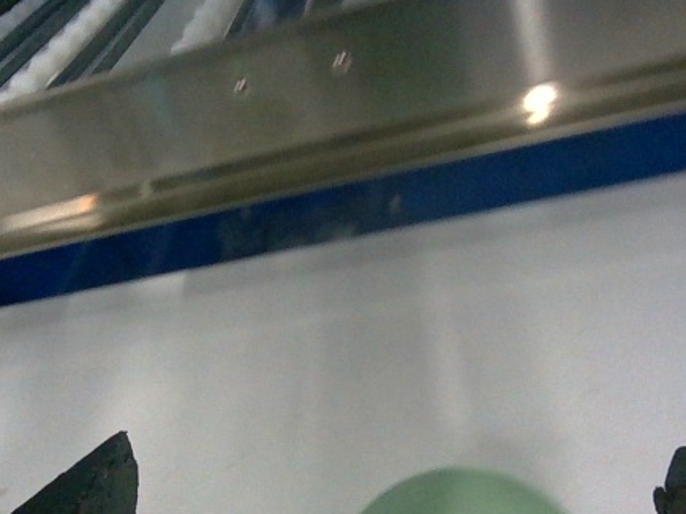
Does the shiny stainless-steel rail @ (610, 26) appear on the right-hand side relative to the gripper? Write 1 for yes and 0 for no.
1
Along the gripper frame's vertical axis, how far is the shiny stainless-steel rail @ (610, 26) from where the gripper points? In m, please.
Up 0.038 metres.
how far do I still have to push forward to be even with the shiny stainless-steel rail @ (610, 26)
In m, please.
Around 0.272 metres.
